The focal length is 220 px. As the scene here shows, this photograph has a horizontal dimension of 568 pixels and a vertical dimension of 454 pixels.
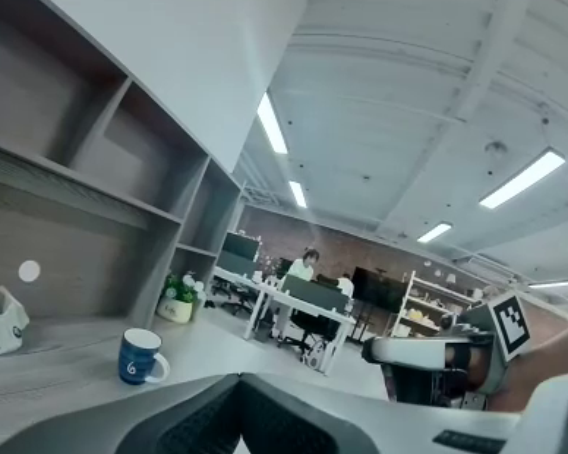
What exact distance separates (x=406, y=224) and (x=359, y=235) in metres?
1.060

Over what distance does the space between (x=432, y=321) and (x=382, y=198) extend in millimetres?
3398

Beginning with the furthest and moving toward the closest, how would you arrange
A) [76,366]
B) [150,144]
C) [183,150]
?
[183,150], [150,144], [76,366]

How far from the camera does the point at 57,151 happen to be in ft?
1.019

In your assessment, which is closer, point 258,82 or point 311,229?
point 258,82

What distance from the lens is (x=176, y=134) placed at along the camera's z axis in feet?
1.731

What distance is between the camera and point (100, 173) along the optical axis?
1.379 feet

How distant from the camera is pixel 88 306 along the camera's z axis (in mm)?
438

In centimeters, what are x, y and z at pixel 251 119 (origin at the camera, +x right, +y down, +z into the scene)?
(-14.8, -53.2, 104.2)

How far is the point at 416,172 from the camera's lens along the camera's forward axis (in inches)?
117.58

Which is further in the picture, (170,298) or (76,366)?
(170,298)

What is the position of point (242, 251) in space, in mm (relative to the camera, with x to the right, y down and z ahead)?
(-578, 333, 3022)

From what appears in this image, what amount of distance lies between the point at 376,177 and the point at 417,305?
3432 mm

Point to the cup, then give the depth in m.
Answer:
(141, 358), 0.294 m

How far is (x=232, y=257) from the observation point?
9.806 feet

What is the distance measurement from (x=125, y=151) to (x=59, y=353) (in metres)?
0.501

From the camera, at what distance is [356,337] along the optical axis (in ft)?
16.066

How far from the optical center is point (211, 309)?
3339 millimetres
